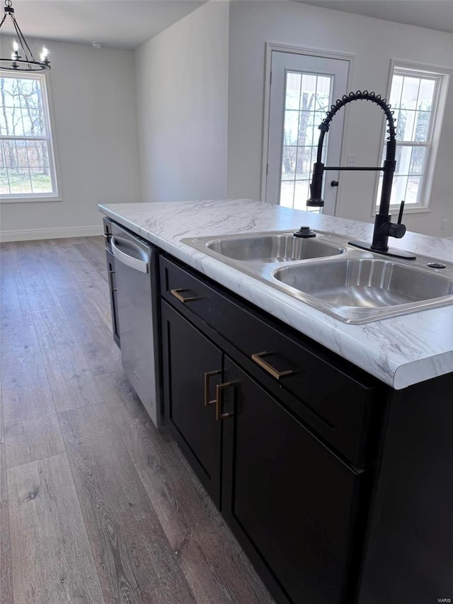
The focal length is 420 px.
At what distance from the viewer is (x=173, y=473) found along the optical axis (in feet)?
5.72

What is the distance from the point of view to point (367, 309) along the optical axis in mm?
851

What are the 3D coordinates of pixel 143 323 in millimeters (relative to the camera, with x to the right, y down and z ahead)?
(-360, 95, 1817)

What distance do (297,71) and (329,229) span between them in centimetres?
300

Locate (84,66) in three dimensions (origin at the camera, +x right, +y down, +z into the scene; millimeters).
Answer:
(-1944, -3229, 5754)

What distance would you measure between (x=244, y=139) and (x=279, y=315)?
3.47 m

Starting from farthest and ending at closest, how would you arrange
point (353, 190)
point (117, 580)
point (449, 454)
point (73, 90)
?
point (73, 90) → point (353, 190) → point (117, 580) → point (449, 454)

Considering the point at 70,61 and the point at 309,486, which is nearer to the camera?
the point at 309,486

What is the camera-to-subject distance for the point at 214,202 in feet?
8.56

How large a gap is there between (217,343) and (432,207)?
5.35 meters

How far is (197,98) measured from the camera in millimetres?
4348

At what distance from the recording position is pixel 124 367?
2.27m

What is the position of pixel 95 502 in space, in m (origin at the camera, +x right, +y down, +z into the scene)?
(-0.50, 0.76, 1.59)

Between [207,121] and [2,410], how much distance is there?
3279mm

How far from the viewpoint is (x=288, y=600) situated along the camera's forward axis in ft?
3.44

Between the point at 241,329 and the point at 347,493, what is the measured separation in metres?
0.46

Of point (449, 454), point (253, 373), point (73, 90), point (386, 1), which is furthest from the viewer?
point (73, 90)

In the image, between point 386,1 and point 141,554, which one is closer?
point 141,554

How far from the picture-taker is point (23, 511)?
5.06 feet

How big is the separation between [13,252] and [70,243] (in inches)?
30.5

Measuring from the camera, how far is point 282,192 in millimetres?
4367

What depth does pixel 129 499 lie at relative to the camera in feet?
5.28

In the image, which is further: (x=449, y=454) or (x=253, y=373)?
(x=253, y=373)
